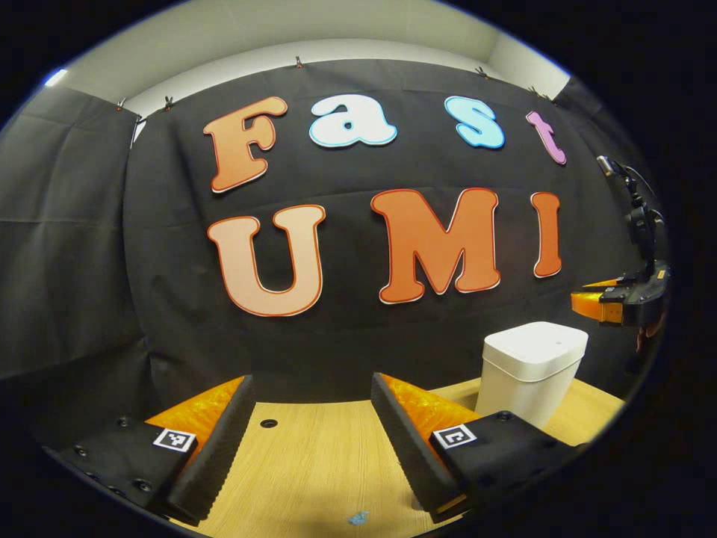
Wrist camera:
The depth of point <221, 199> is 56.2 cm.
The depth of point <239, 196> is 56.4 cm.
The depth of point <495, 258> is 59.9 cm.
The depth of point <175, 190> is 55.2 cm.
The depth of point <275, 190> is 56.8 cm.
